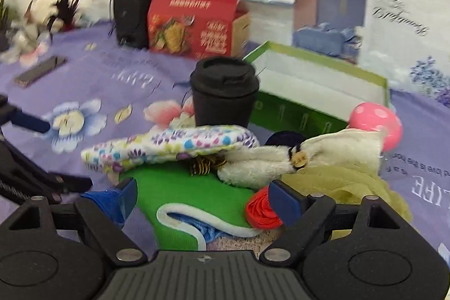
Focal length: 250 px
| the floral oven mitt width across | 2.9 centimeters |
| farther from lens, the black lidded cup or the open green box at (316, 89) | the open green box |
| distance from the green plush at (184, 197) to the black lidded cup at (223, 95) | 12.2 centimeters |
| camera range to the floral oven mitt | 20.6 centimeters |
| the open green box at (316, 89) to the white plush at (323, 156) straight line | 31.4 centimeters |
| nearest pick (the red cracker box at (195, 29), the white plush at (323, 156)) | the white plush |
